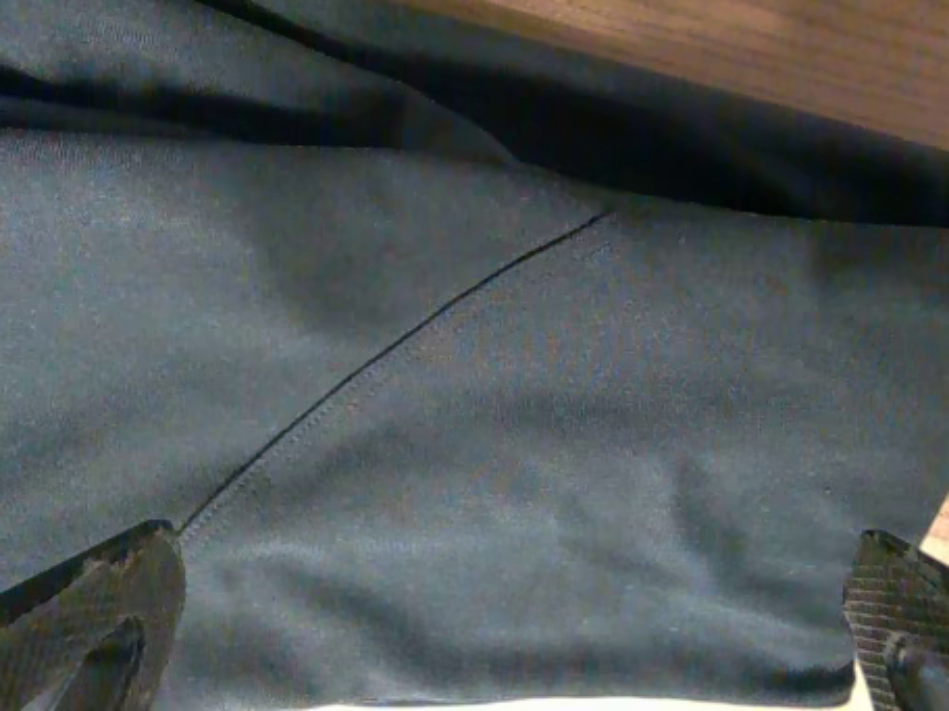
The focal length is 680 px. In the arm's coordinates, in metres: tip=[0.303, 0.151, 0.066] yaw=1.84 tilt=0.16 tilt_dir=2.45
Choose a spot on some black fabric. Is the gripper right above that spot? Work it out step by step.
Black fabric: pixel (477, 379)
Spot straight below the gripper: (475, 380)
Offset right in the picture ≈ 0.000 m
Offset up in the picture ≈ 0.001 m
Picture right, in the arm's axes = (cos(yaw), sin(yaw)) = (cos(1.84), sin(1.84)) = (-0.266, 0.964)
Picture up, in the arm's axes = (-sin(yaw), cos(yaw)) = (-0.964, -0.266)
Move = offset right × picture right + offset up × picture up = 0.000 × (-0.266, 0.964) + 0.001 × (-0.964, -0.266) = (-0.001, 0.000) m
Goal = tip + move = (0.303, 0.151) + (-0.001, 0.000) = (0.302, 0.151) m
Distance to move = √((-0.001)² + 0.000²) = 0.001 m
Lined up (within 0.02 m)? 0.001 < 0.02, so yes
